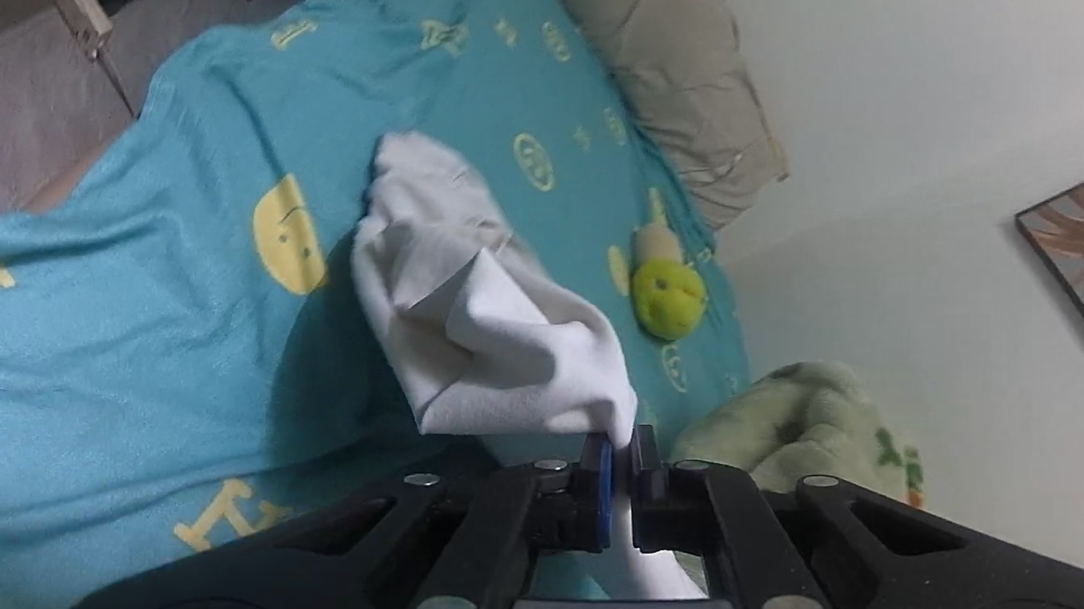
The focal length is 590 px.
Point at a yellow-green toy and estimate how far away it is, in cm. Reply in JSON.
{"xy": [670, 298], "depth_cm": 84.1}
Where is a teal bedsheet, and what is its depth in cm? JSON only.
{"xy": [186, 376], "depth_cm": 22.7}
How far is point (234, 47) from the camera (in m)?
0.341
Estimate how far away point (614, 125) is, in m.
1.062
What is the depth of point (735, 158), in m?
1.257
